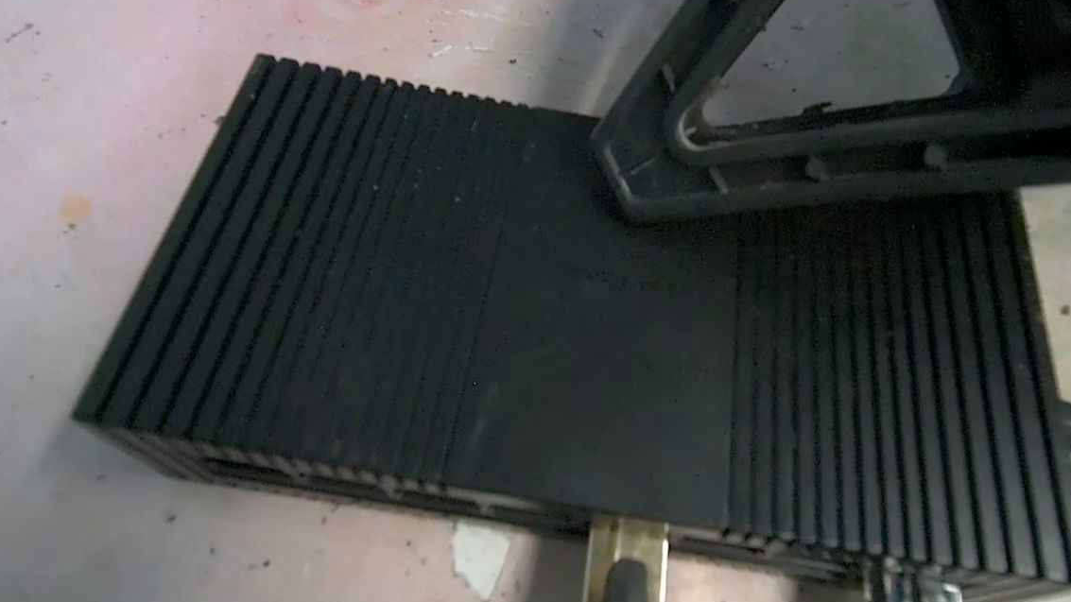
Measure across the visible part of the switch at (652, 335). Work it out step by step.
Physical size ≈ 14.3 cm
Endpoints: (154, 254), (1061, 403)
Size in the image = √((1061 − 154)² + (403 − 254)²) = 919 px
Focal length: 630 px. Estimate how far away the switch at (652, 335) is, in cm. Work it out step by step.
Depth = focal length × physical size / size in the image = 630 × 14.3 / 919 = 9.8 cm
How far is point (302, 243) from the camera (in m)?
0.10
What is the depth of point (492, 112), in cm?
11.8
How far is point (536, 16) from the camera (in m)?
0.16
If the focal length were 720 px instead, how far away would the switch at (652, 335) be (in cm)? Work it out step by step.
Depth = focal length × physical size / size in the image = 720 × 14.3 / 919 = 11.2 cm
